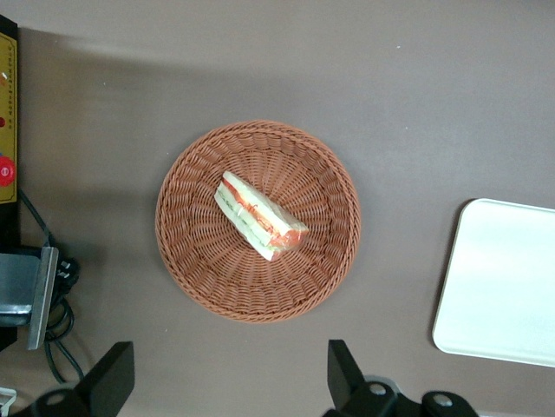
In the picture, is moving to the basket seen at <186, 261> from the centre a move away from or towards the left edge?
Answer:
Towards.
Suppose I mirror this picture across its vertical axis. Would the tray seen at <503, 287> then appear on the left or right?
Answer:
Left.
Which one would leave more free room on a small plate if set down on it, the sandwich seen at <258, 217> or the basket seen at <186, 261>?
Answer:
The sandwich.
Which one is the better candidate to be covered up by placing the other over it, the sandwich seen at <258, 217> or the basket seen at <186, 261>?
Answer:
The sandwich.
